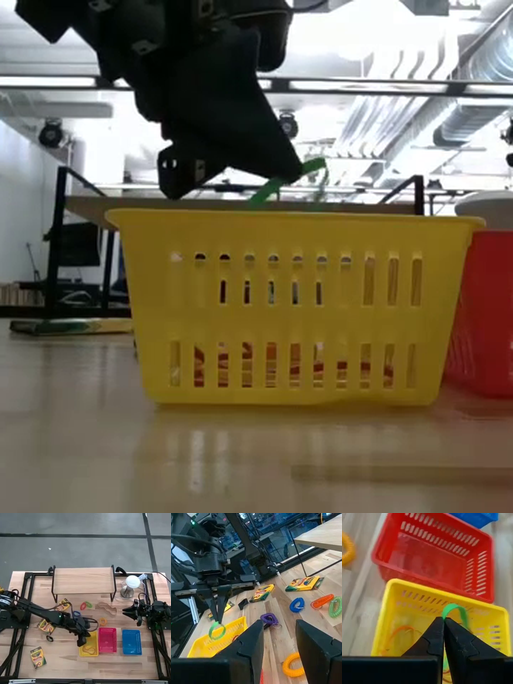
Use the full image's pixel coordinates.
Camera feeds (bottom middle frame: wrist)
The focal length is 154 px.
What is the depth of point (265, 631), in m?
0.396
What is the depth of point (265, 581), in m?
0.728
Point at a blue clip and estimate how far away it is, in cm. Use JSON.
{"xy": [297, 604], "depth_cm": 43.4}
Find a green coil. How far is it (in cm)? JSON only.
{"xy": [335, 606], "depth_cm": 34.8}
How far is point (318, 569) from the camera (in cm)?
57.1
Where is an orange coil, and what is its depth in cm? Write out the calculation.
Pixel: (322, 602)
Edge pixels: (312, 607), (333, 594)
Size in pixels = √((333 - 312)² + (607 - 594)²) = 25 px
Actual size ≈ 5.9 cm
Depth = focal length × actual size / size in pixels = 154 × 5.9 / 25 = 36.3 cm
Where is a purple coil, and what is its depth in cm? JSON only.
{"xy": [268, 618], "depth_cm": 42.2}
